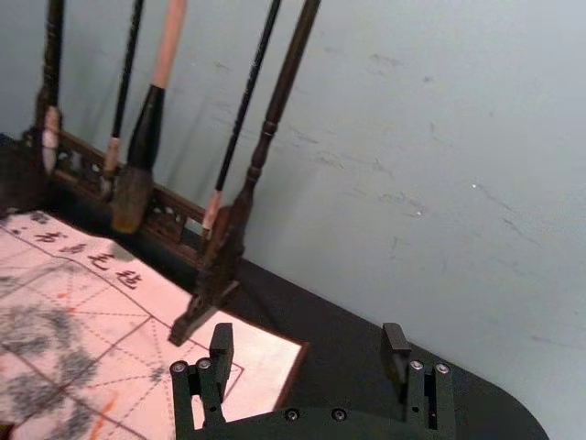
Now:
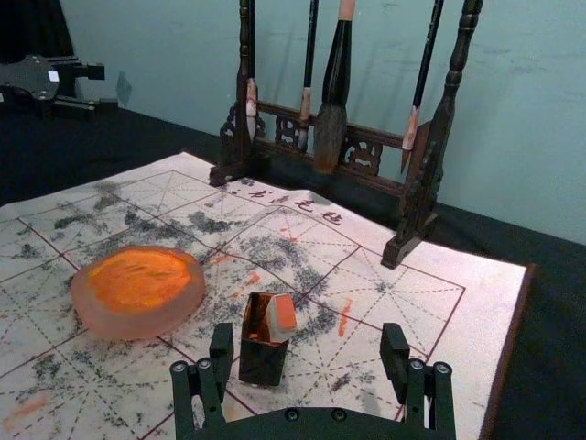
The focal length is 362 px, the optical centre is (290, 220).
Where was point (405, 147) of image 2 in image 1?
[204, 225]
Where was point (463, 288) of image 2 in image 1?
[242, 369]
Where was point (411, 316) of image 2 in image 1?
hidden
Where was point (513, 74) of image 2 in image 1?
[319, 163]
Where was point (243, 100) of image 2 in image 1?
[41, 126]
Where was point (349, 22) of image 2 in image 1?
[162, 89]
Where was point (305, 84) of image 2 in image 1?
[113, 134]
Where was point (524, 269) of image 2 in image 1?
[299, 348]
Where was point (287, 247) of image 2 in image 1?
[58, 320]
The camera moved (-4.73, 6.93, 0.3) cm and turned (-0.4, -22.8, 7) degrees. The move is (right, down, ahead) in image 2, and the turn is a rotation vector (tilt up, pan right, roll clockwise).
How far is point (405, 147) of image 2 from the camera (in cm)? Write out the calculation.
Match in image 1: (204, 225)
Lens distortion: small
Corrected for the turn = (204, 225) rotated by (0.4, 22.8, -7) degrees = (351, 224)
Parallax in y = 224 − 147 = 77 px
Pixels from centre = 224 − 220 = 4 px
Depth = (focal length × move down − pixels from centre × move ahead) ÷ parallax = (362 × 6.93 − 4 × 0.3) ÷ 77 = (2508.66 − 1.2) ÷ 77 = 2507.46 ÷ 77 = 32.6 cm
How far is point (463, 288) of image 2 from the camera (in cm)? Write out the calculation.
Match in image 1: (242, 369)
Lens distortion: small
Corrected for the turn = (242, 369) rotated by (0.4, 22.8, -7) degrees = (408, 367)
Parallax in y = 367 − 288 = 79 px
Pixels from centre = 367 − 220 = 147 px
Depth = (focal length × move down − pixels from centre × move ahead) ÷ parallax = (362 × 6.93 − 147 × 0.3) ÷ 79 = (2508.66 − 44.1) ÷ 79 = 2464.56 ÷ 79 = 31.2 cm
